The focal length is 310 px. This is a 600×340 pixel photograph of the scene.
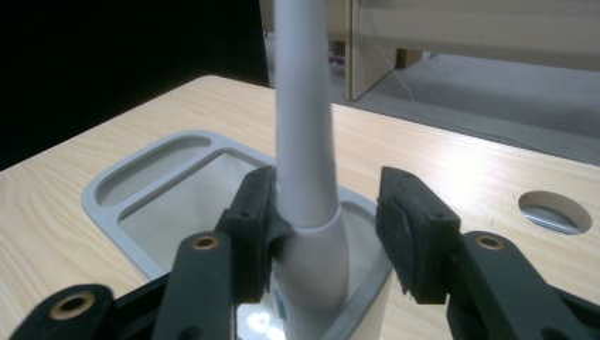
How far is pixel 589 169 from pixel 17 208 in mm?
577

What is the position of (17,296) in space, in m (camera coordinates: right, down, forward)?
(-0.220, 0.099, 0.240)

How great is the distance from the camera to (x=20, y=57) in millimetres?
664

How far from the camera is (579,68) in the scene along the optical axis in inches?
43.37

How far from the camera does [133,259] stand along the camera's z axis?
0.117m

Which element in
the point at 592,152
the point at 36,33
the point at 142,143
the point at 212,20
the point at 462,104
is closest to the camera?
the point at 142,143

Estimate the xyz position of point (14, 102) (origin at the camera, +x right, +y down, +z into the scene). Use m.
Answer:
(-0.633, -0.149, 0.680)

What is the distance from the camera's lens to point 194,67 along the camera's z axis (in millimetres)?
1015

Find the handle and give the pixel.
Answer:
(302, 142)

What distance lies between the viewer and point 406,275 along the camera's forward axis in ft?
0.252

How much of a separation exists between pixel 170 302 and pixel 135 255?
0.078 meters

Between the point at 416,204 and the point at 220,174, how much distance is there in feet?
0.443

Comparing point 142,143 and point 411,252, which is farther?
point 142,143

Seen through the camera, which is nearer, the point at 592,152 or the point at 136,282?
the point at 136,282

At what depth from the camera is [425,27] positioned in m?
1.323

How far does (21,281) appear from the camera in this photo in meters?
0.250

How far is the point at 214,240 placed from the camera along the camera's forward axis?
0.229 feet

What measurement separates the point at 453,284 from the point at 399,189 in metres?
0.026
